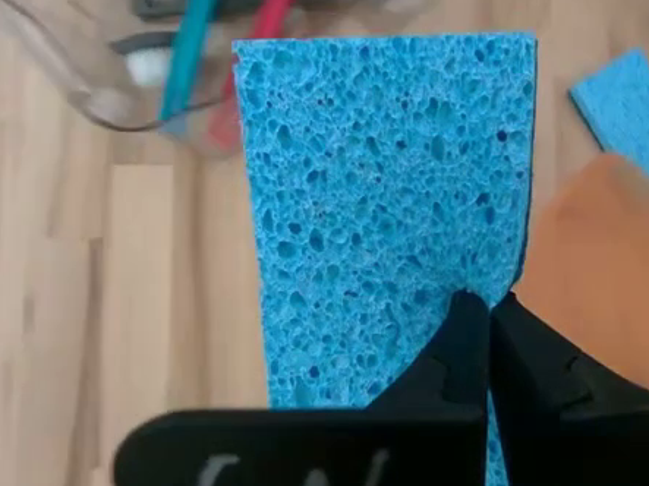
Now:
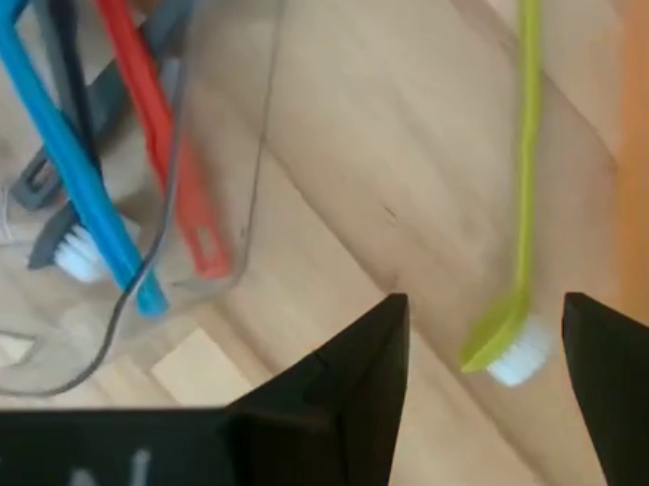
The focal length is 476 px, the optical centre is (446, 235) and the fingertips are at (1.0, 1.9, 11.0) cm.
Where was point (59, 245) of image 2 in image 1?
[140, 49]
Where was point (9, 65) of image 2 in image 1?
out of view
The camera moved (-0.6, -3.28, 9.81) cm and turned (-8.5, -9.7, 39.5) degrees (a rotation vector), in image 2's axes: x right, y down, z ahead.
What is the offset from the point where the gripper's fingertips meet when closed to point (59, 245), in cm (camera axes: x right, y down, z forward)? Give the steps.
In image 1: (140, 49)
Lens distortion: small
Corrected for the turn = (140, 49) rotated by (8.5, 9.7, -39.5) degrees = (166, 194)
Disparity in x = 166 - 59 = 107 px
Pixels from centre = 166 - 446 = -280 px
Depth = (focal length * move right - pixels from centre * move ahead) / disparity = (476 * (-0.6) - (-280) * 9.81) / 107 = (-285.6 - (-2746.8)) / 107 = 2461.2 / 107 = 23.0 cm
Right of the camera ~ -19.0 cm
Down from the camera ~ 0.5 cm
Offset = (right, down, depth) - fingertips = (-19.0, 0.5, 23.0) - (1.0, 1.9, 11.0) = (-20.0, -1.4, 12.0) cm
Is that point where the fingertips would close? no
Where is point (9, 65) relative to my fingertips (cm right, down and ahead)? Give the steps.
In image 1: out of view, so can't triangulate
Estimated depth ~ 21.7 cm
Right of the camera ~ -20.2 cm
Down from the camera ~ -7.9 cm
Offset = (right, down, depth) - fingertips = (-20.2, -7.9, 21.7) - (1.0, 1.9, 11.0) = (-21.2, -9.8, 10.7) cm
Is that point where the fingertips would close? no
